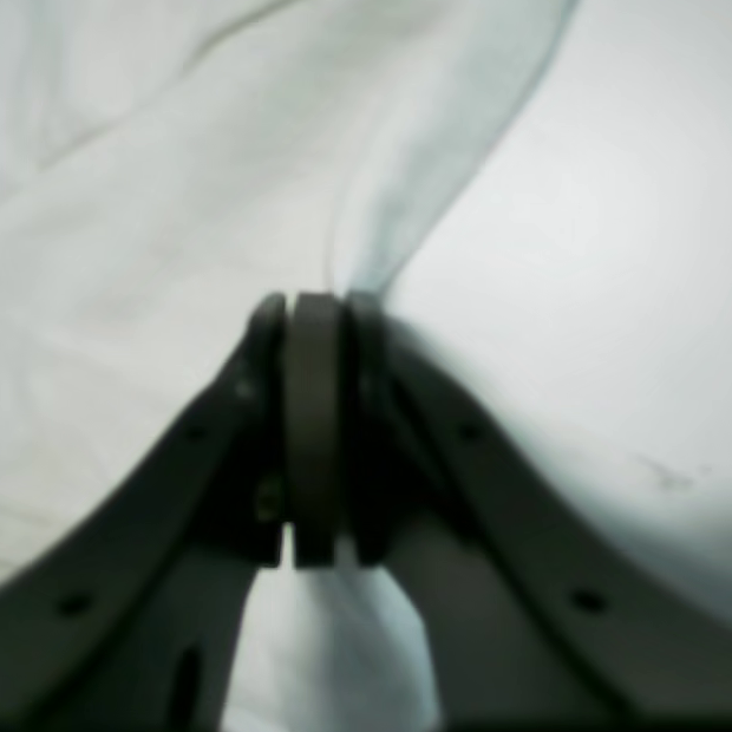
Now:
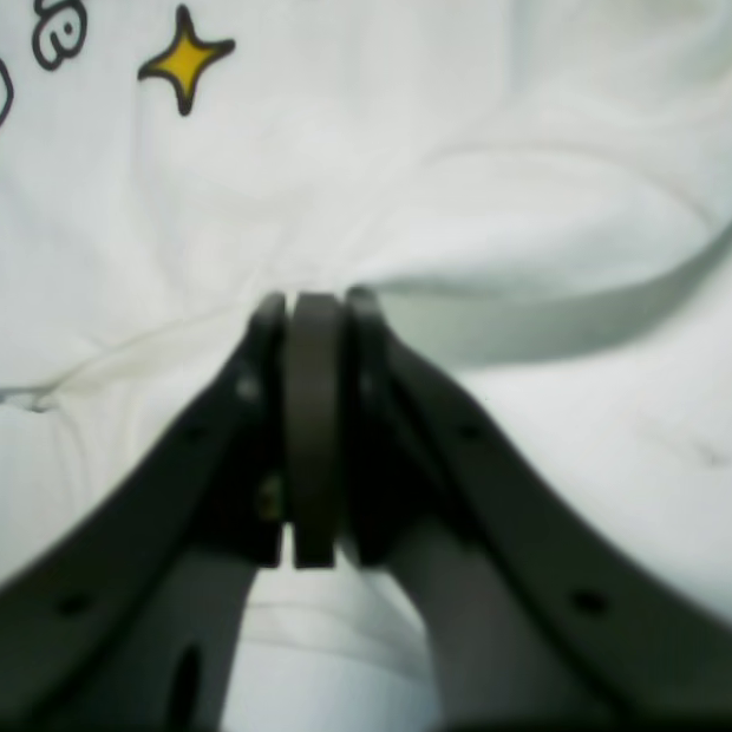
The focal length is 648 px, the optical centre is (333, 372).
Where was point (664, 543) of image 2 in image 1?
hidden
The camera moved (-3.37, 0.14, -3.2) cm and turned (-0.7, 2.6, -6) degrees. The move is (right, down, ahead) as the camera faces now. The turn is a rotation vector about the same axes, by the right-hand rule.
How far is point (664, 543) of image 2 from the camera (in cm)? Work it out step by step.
Same point in image 1: hidden, so can't triangulate
Estimated depth: about 14.7 cm
